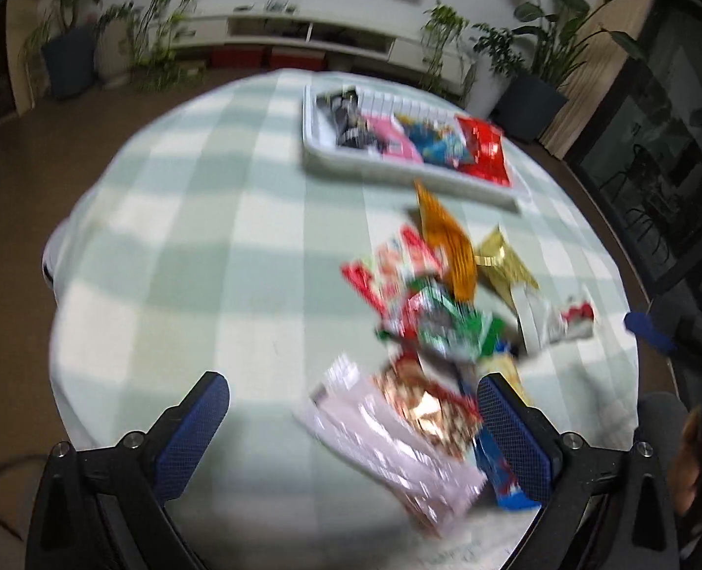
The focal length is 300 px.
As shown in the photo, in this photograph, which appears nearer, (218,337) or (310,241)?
(218,337)

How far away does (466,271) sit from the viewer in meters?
0.238

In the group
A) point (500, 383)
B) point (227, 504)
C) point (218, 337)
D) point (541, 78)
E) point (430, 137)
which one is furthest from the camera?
point (541, 78)

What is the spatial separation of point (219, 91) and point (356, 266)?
0.386 metres

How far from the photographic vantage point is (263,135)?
0.316 m

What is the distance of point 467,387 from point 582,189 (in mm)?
2948

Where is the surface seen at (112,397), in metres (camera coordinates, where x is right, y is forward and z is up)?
(-0.145, 0.132, -0.067)

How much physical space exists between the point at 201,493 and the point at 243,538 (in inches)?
1.37

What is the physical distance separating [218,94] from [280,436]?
1.534ft

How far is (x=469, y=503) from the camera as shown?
15.2cm

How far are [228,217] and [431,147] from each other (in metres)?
0.258

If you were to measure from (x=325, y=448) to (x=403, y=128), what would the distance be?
0.389 metres

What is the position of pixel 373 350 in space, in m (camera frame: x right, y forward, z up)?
(0.016, 0.209, -0.046)

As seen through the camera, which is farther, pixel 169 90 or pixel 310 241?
pixel 169 90

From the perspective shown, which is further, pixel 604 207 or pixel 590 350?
pixel 604 207

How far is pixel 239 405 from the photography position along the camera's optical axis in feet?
0.541

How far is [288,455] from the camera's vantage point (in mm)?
154

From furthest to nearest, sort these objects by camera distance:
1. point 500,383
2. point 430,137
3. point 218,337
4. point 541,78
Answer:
point 541,78
point 430,137
point 218,337
point 500,383

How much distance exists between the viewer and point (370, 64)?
189.2 cm

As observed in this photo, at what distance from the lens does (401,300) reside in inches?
8.92

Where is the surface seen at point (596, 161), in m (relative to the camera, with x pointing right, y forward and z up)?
(2.437, 2.076, 1.251)

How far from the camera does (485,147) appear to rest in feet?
1.217

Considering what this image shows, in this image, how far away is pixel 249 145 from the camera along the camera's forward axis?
0.298 meters
